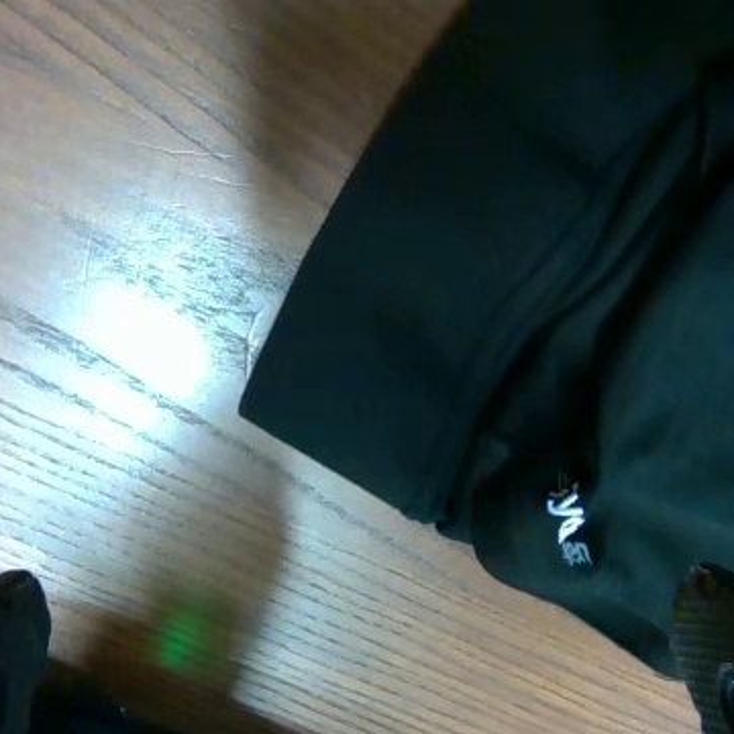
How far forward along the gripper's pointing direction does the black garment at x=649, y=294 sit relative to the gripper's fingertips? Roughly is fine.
11 centimetres.
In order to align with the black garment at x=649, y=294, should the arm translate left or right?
Right.
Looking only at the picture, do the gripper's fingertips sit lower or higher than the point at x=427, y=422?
Lower.
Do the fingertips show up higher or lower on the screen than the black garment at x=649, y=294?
Lower.
